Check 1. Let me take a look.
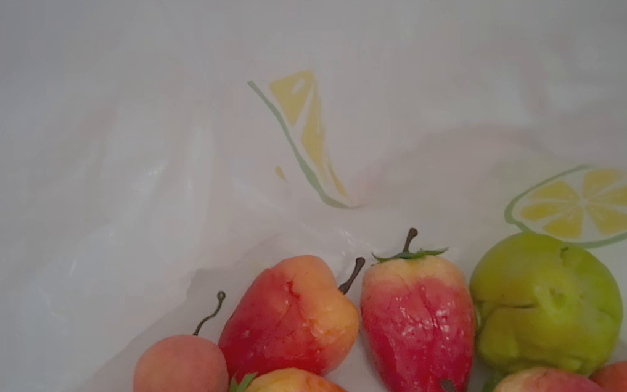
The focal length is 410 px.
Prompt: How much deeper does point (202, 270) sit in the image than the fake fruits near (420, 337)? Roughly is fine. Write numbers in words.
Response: Sixty-seven millimetres

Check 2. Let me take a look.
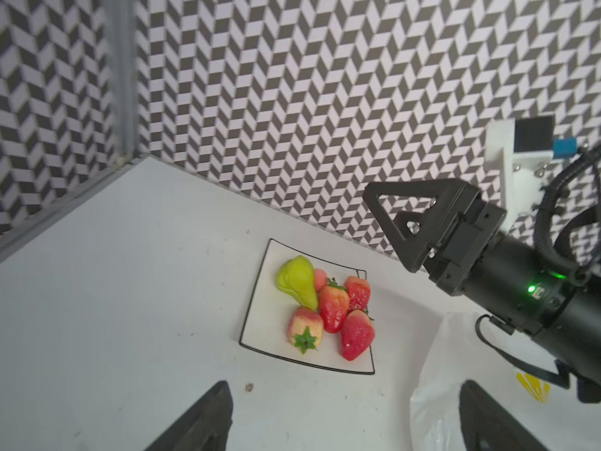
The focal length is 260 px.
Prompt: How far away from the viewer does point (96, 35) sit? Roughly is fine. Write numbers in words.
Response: Four hundred eighty-nine millimetres

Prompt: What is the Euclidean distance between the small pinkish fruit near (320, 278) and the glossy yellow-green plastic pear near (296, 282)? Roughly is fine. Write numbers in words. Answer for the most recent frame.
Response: Fifty-five millimetres

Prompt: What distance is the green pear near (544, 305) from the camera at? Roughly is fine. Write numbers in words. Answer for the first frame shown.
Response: One hundred eighty-seven millimetres

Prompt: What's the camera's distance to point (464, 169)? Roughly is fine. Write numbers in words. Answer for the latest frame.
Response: Five hundred forty-eight millimetres

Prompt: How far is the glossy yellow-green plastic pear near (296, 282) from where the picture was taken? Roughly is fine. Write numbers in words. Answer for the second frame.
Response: Four hundred fifty-one millimetres

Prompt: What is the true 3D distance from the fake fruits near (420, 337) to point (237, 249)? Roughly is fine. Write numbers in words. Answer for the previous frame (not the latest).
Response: One hundred twenty-nine millimetres

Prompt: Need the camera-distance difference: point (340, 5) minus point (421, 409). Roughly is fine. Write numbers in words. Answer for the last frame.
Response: Seventy-five millimetres

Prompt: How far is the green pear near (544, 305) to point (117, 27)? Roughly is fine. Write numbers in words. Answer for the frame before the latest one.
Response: Four hundred thirteen millimetres

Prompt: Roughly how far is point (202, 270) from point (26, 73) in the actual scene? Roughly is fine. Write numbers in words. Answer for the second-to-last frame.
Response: Two hundred seventy-seven millimetres

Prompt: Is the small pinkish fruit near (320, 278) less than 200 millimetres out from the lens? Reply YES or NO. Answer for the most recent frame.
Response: NO

